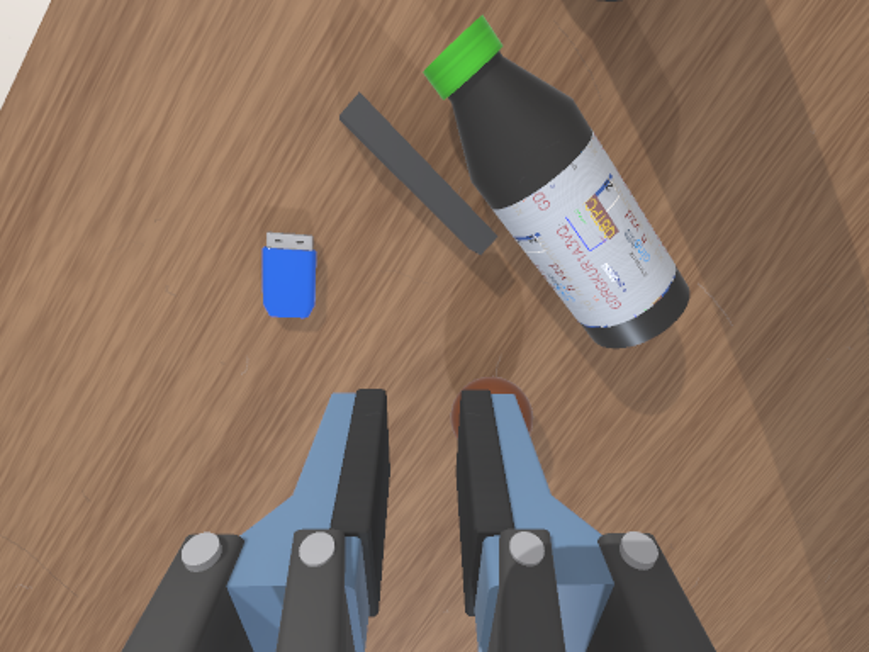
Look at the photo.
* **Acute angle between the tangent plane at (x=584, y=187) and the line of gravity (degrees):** 85
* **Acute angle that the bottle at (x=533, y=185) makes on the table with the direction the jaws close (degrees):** 48
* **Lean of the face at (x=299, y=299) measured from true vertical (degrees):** 88
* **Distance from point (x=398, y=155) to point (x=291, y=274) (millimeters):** 72
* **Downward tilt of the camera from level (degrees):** 69
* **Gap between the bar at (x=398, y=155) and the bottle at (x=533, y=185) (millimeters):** 5
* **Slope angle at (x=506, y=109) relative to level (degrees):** 25
